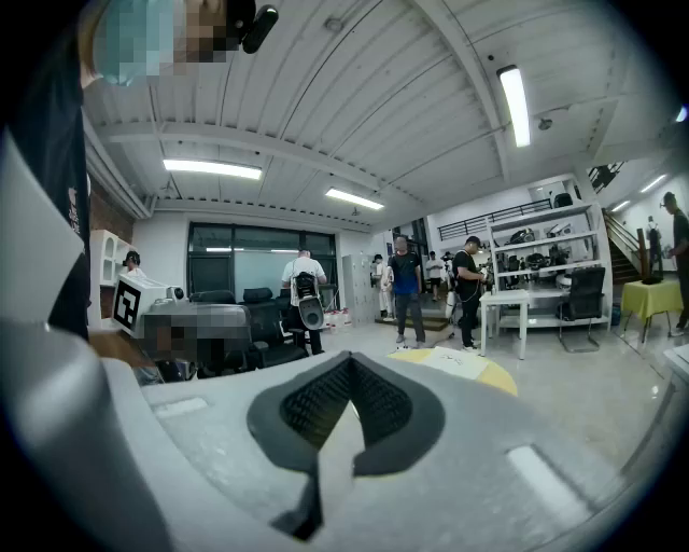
(1) Find the real distance, not the image one, between point (363, 307) and point (399, 250). In m, please.
Solution: roughly 2.17 meters
(2) Between point (406, 300) and point (214, 165), which is nearer the lens?
Solution: point (214, 165)
(3) Compute the depth of point (363, 307) in camera coordinates. In m, please.
Solution: roughly 4.20 meters
